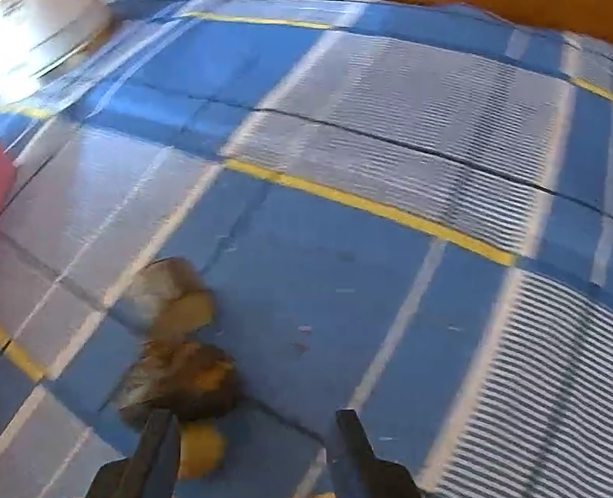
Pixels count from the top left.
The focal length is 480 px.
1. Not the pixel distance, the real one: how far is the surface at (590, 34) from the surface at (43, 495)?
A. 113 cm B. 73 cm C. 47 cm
C
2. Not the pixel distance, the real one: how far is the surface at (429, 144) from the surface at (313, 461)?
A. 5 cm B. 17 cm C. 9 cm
B
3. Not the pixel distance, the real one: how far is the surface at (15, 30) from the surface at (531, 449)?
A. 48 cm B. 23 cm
A
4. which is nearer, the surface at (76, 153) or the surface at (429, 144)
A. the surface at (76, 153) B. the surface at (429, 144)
B
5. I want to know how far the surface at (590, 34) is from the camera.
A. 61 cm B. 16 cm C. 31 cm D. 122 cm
C
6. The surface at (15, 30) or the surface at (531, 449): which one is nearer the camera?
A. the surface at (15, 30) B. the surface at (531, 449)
B
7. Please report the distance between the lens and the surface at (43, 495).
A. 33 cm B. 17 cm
B
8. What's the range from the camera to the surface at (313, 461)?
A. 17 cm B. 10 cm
A
